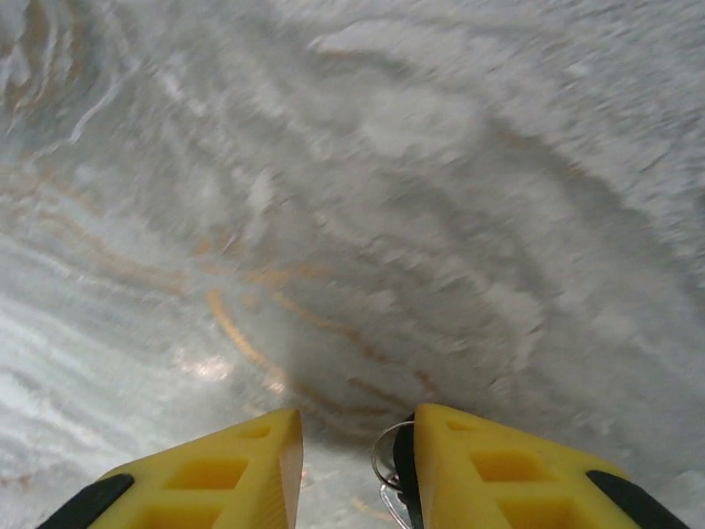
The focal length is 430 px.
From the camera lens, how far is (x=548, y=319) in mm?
88

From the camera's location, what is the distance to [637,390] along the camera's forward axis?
8.7 cm

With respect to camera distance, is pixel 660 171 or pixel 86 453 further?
pixel 86 453

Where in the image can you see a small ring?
(376, 453)

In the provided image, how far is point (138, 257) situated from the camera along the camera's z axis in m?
0.105

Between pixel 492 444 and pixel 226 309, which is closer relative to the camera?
pixel 492 444

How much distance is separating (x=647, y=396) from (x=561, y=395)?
0.054 feet

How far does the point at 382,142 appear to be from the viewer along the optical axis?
89mm

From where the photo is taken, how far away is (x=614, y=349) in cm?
8.7

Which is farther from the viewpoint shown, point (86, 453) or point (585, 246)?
point (86, 453)

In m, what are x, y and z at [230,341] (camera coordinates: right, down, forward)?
(-0.030, 0.018, 0.104)

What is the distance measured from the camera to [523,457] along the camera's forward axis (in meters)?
0.070

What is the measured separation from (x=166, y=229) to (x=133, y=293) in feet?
0.063

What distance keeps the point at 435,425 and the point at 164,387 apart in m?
0.071

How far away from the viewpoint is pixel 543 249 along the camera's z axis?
0.086m

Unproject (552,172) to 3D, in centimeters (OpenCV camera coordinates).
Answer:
(3.9, -1.8, 8.4)

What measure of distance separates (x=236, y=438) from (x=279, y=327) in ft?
0.097

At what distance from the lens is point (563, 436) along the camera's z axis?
0.301 feet
